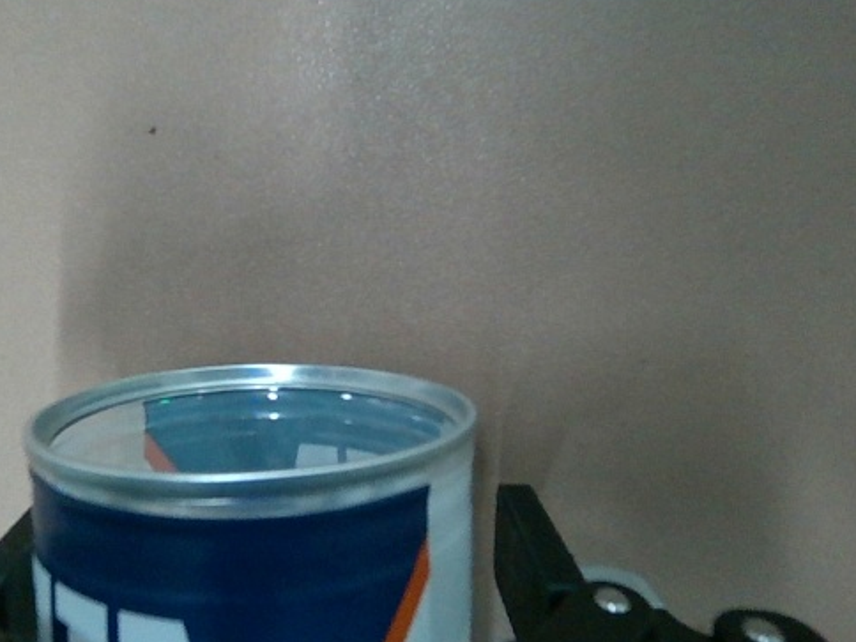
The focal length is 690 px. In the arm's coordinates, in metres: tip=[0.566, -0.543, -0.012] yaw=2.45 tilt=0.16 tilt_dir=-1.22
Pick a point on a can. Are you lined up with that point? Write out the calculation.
Can: pixel (252, 522)
Going straight down, the gripper lands at: (294, 523)
Gap right in the picture ≈ 0.011 m (as if seen from straight overhead; perspective puts the point's pixel left of the landing spot)
Gap up in the picture ≈ 0.030 m
Picture right, in the arm's axes = (cos(yaw), sin(yaw)) = (cos(2.45), sin(2.45)) = (-0.770, 0.638)
Picture up, in the arm's axes = (-sin(yaw), cos(yaw)) = (-0.638, -0.770)
Move = gap right × picture right + gap up × picture up = 0.011 × (-0.770, 0.638) + 0.030 × (-0.638, -0.770) = (-0.028, -0.016) m
Target = tip + move = (0.566, -0.543) + (-0.028, -0.016) = (0.538, -0.559) m
Distance to move = √((-0.028)² + (-0.016)²) = 0.032 m
Lined up (within 0.02 m)? 0.032 ≥ 0.02, so no
